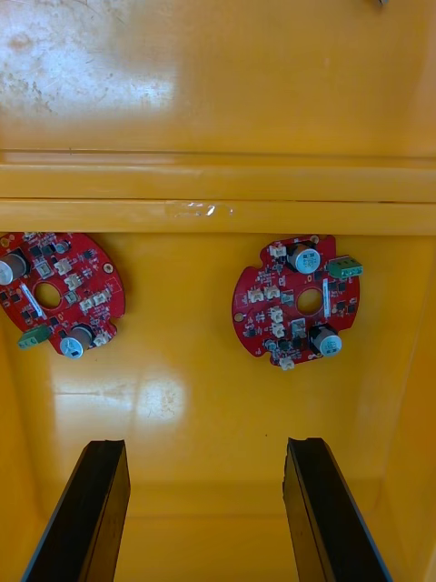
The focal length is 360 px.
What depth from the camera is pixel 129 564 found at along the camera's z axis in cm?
29.1

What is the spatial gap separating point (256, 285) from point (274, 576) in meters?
0.242

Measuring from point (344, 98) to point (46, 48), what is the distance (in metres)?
0.171

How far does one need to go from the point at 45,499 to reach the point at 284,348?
25.1cm

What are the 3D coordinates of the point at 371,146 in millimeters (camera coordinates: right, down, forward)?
(99, -82, 216)

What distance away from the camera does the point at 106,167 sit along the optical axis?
0.156m

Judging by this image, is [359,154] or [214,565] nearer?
[359,154]

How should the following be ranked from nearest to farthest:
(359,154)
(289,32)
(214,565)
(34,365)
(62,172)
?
(62,172)
(289,32)
(359,154)
(34,365)
(214,565)

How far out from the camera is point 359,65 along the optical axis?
7.91 inches

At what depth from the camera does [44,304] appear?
0.791 ft

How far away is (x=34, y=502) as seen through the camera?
30.2 cm

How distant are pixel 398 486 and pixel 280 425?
0.110 meters

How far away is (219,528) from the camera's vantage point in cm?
31.2

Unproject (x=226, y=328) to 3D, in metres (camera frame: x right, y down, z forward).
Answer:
(0.012, 0.033, 0.254)

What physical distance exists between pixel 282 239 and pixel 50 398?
0.688ft

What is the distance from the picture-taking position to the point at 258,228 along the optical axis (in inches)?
6.54

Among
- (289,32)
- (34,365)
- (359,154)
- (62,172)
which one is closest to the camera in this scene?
(62,172)

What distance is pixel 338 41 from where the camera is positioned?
196 millimetres

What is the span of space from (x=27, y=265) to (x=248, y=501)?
269mm

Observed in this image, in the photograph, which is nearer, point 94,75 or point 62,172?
point 62,172

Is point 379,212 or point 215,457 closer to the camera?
point 379,212

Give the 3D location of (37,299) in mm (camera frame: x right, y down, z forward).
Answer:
(-116, 12, 240)

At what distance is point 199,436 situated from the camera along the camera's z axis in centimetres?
28.7
